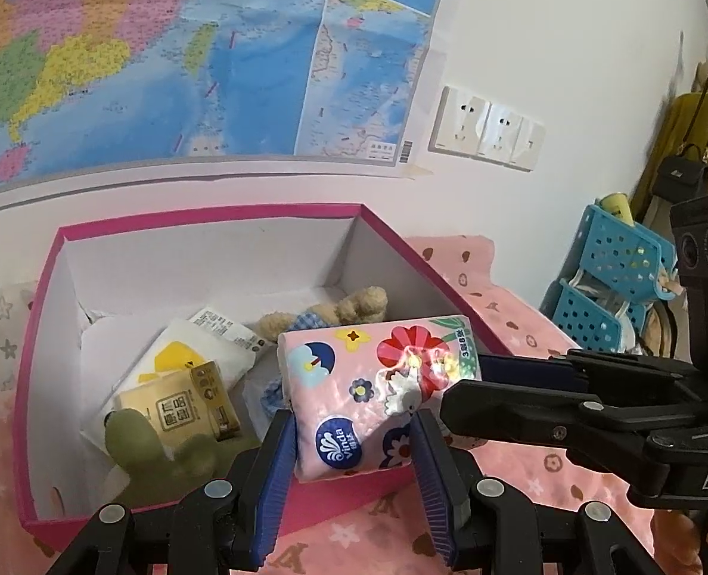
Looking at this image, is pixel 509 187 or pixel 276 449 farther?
pixel 509 187

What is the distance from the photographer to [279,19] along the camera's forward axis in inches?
10.20

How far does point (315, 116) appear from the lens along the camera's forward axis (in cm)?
33.4

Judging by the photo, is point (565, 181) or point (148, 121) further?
point (565, 181)

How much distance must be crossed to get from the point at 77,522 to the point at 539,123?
68.2cm

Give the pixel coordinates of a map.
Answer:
(116, 37)

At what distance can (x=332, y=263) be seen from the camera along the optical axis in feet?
1.301

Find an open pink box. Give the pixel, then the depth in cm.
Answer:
(188, 222), 28.9 cm

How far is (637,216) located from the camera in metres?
0.939

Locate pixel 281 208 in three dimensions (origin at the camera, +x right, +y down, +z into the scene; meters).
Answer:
(-0.066, -0.073, 0.327)

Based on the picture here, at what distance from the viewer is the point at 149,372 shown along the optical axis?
23.8 cm

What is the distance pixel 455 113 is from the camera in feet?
1.346

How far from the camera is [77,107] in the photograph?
0.209 m

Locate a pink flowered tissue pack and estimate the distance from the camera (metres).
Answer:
[372, 389], 0.119 metres

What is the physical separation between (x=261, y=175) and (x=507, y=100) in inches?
14.10

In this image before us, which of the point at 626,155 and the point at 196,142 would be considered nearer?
the point at 196,142

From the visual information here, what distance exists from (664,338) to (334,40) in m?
1.280

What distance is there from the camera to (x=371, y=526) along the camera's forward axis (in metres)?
0.210

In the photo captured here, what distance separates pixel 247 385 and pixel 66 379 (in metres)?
0.141

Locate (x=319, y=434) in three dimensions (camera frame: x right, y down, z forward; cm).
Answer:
(-1.1, 4.6, 11.0)
